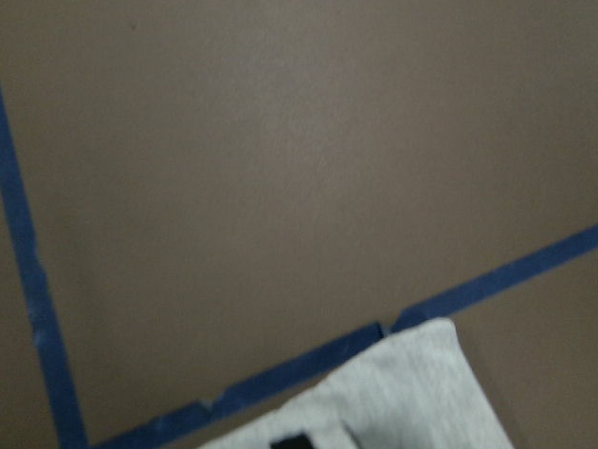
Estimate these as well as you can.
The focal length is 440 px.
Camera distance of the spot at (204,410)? around 19.6 centimeters
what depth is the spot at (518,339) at around 22.8 centimeters
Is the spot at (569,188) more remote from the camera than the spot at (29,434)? yes
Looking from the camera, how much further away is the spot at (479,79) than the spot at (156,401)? around 9.4 centimeters
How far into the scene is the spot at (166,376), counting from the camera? around 20.0 centimeters
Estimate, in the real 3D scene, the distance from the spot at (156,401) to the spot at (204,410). around 2.1 centimeters
